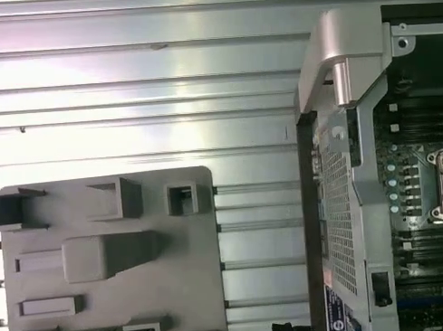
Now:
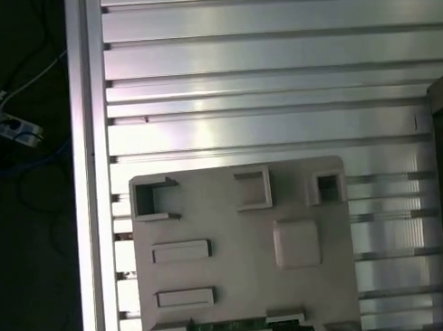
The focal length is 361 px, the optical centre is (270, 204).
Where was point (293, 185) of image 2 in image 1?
[160, 195]
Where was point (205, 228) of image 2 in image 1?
[68, 237]
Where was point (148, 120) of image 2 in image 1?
[24, 131]
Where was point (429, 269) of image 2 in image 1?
[298, 279]
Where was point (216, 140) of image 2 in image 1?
[88, 151]
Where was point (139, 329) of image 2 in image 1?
out of view
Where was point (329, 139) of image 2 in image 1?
[199, 149]
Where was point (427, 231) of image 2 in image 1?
[296, 241]
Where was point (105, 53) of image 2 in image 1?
out of view
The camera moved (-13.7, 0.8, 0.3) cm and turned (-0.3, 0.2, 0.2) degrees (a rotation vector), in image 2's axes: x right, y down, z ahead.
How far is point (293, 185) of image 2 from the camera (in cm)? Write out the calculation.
Match in image 1: (160, 195)
Lens distortion: small
Corrected for the turn = (160, 195) rotated by (0.3, -0.2, -0.2) degrees = (159, 193)
Parallax in x = 159 - 293 = -134 px
Pixels from centre = 159 - 270 = -111 px
Depth = (focal length * move right - pixels from centre * move ahead) / parallax = (361 * (-13.7) - (-111) * 0.3) / (-134) = (-4945.7 - (-33.3)) / (-134) = -4912.4 / (-134) = 36.7 cm
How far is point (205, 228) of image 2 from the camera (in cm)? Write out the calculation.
Match in image 1: (68, 237)
Lens distortion: small
Corrected for the turn = (68, 237) rotated by (0.3, -0.2, -0.2) degrees = (67, 236)
Parallax in x = 67 - 205 = -138 px
Pixels from centre = 67 - 270 = -203 px
Depth = (focal length * move right - pixels from centre * move ahead) / parallax = (361 * (-13.7) - (-203) * 0.3) / (-138) = (-4945.7 - (-60.9)) / (-138) = -4884.8 / (-138) = 35.4 cm
